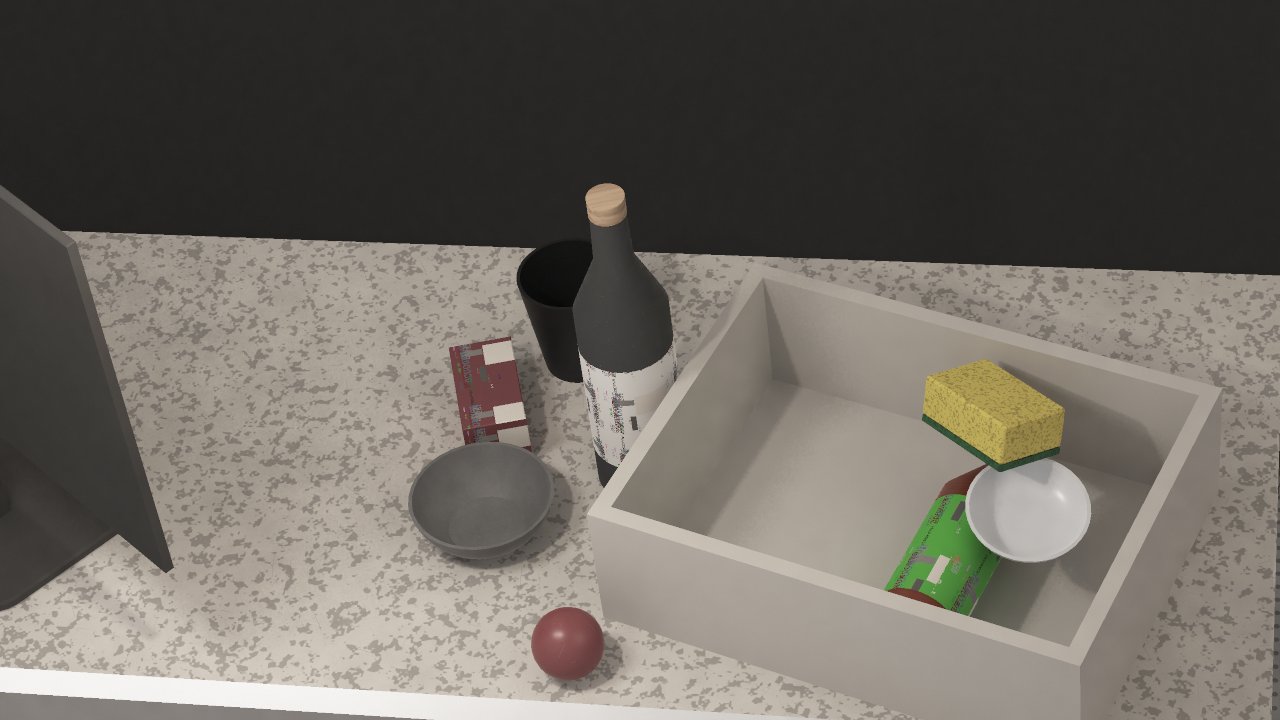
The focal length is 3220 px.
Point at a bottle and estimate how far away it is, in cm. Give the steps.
Location: (620, 334)
Endpoints: (577, 339), (671, 325)
Span in pixels = sqrt((671 - 577)**2 + (339 - 325)**2) = 95 px
Actual span ~ 7.4 cm
Distance = focal length * actual span / span in pixels = 3220 * 7.4 / 95 = 250.8 cm
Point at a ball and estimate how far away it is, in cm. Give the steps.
Location: (567, 643)
Endpoints: (531, 644), (604, 644)
Span in pixels = 604 - 531 = 73 px
Actual span ~ 5.6 cm
Distance = focal length * actual span / span in pixels = 3220 * 5.6 / 73 = 247.0 cm
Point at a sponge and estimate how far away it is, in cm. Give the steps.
Location: (993, 415)
Endpoints: (929, 375), (1054, 454)
Span in pixels = sqrt((1054 - 929)**2 + (454 - 375)**2) = 148 px
Actual span ~ 11.5 cm
Distance = focal length * actual span / span in pixels = 3220 * 11.5 / 148 = 250.2 cm
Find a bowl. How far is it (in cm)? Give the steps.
Location: (481, 499)
Endpoints: (408, 500), (551, 500)
Span in pixels = 551 - 408 = 143 px
Actual span ~ 11.6 cm
Distance = focal length * actual span / span in pixels = 3220 * 11.6 / 143 = 261.2 cm
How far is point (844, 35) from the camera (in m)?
2.92
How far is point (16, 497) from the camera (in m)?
2.69
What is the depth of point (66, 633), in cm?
258.5
